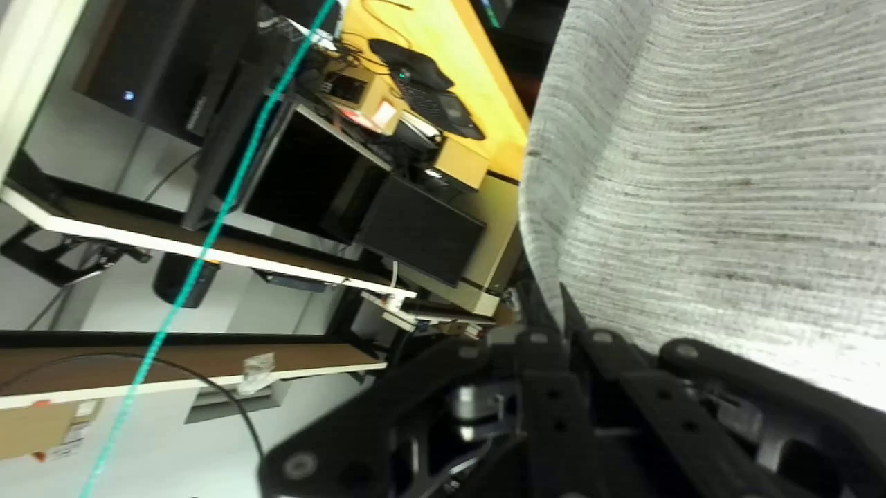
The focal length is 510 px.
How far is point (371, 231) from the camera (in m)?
2.34
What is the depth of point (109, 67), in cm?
116.2
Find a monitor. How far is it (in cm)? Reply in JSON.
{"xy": [425, 227], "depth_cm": 242.2}
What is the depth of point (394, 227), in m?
2.38
